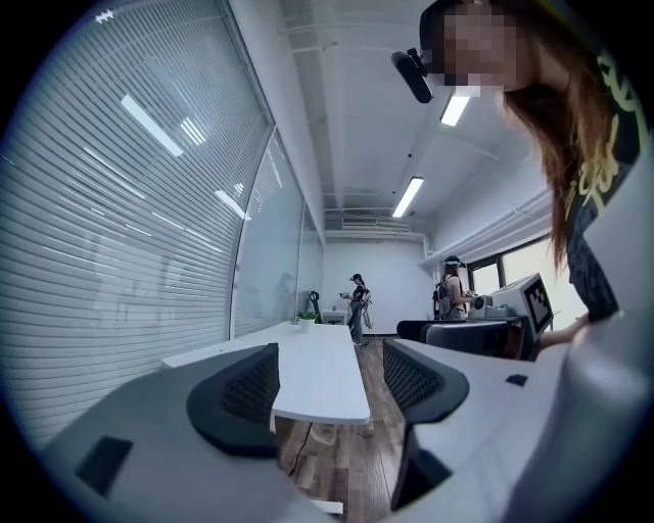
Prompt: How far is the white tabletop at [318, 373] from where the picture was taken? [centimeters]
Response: 42.3 centimetres

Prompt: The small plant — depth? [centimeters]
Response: 99.8 centimetres

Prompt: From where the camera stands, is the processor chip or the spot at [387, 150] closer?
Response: not found

